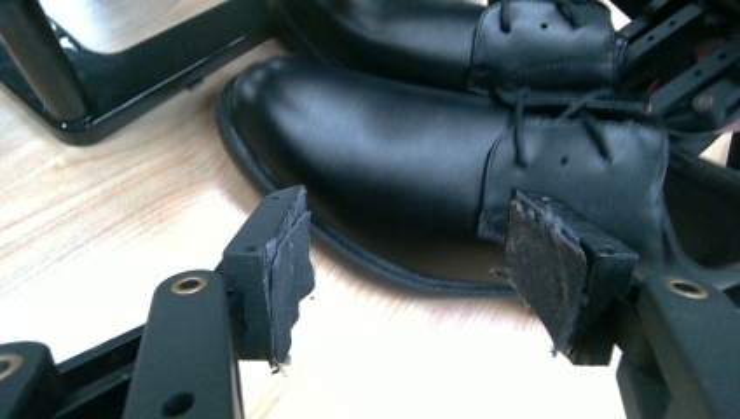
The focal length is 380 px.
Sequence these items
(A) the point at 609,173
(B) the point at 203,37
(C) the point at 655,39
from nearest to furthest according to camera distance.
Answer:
(A) the point at 609,173 < (C) the point at 655,39 < (B) the point at 203,37

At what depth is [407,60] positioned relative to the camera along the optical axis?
0.675 feet

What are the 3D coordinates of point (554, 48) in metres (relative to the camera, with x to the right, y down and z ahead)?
(0.094, -0.083, 0.192)

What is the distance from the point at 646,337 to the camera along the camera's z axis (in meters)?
0.07

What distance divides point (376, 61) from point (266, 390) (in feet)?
0.58

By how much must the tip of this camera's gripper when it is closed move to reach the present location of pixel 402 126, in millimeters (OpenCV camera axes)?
(5, -40, 64)

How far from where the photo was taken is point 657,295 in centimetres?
6.4

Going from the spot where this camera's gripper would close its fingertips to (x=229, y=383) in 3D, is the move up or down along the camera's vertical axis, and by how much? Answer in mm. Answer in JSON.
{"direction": "down", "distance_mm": 21}

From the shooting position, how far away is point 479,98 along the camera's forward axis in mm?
189

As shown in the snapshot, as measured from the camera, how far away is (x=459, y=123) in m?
0.18

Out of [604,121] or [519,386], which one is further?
[519,386]

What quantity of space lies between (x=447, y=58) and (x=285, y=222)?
0.15 m

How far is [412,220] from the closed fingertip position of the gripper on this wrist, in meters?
0.07

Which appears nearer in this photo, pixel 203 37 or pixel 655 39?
pixel 655 39

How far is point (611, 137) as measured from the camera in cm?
16.8

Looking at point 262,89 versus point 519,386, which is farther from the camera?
point 519,386

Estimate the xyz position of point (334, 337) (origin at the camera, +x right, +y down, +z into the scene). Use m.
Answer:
(-0.018, 0.063, 0.187)

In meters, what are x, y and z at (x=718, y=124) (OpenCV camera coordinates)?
(0.166, -0.040, 0.179)

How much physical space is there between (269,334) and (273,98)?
12.8cm

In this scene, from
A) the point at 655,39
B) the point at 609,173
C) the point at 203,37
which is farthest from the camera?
the point at 203,37

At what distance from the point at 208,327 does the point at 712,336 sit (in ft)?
0.25

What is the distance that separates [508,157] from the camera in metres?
0.17

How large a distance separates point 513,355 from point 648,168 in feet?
0.40

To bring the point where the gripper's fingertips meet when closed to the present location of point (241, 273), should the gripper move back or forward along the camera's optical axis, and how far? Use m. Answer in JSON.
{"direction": "back", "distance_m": 0.039}

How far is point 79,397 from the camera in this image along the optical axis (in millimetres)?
58

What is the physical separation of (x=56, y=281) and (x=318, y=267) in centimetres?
11.2

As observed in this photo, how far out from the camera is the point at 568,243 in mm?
79
